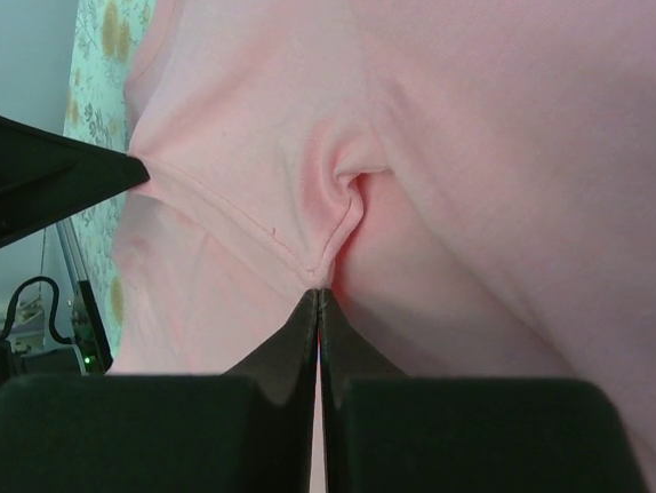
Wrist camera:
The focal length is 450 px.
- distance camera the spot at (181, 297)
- The spot at (181, 297) lies at roughly 267mm from the camera.
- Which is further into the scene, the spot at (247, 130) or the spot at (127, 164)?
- Comparing the spot at (247, 130) with the spot at (127, 164), the object at greater depth is the spot at (127, 164).
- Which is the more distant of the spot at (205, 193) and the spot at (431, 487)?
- For the spot at (205, 193) versus the spot at (431, 487), the deeper object is the spot at (205, 193).
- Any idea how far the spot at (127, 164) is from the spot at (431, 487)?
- The spot at (127, 164) and the spot at (431, 487) are 247mm apart.
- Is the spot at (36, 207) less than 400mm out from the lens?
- yes
